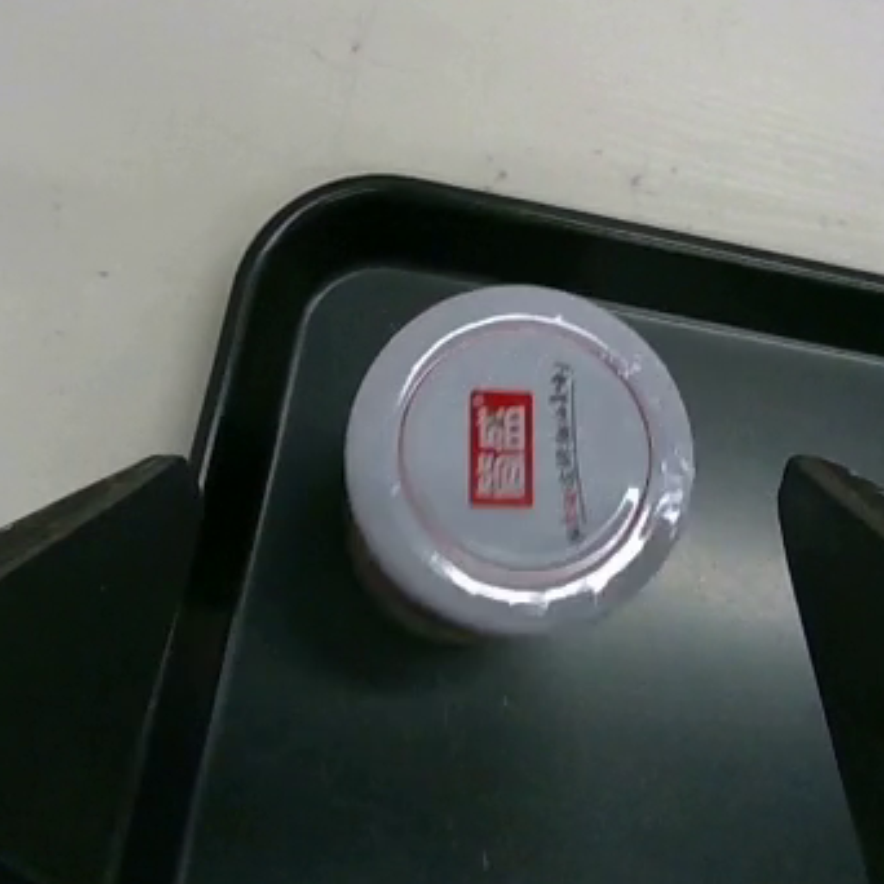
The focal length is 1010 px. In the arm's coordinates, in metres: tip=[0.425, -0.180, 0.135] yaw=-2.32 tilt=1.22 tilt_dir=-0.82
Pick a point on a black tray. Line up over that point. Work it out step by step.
Black tray: at (370, 799)
Going straight down, the gripper lands at: (461, 510)
Gap right in the image: about -0.007 m
Gap up in the image: about -0.053 m
Image right, in the arm's axes = (cos(yaw), sin(yaw)) = (cos(-2.32), sin(-2.32)) = (-0.681, -0.732)
Image up, in the arm's axes = (-sin(yaw), cos(yaw)) = (0.732, -0.681)
Move = gap right * image right + gap up * image up = -0.007 * (-0.681, -0.732) + (-0.053) * (0.732, -0.681) = (-0.034, 0.041) m
Target = tip + move = (0.425, -0.180) + (-0.034, 0.041) = (0.391, -0.139) m
Distance to move = sqrt((-0.034)^2 + 0.041^2) = 0.053 m
Lined up before the move (within 0.02 m)? 0.053 >= 0.02, so no
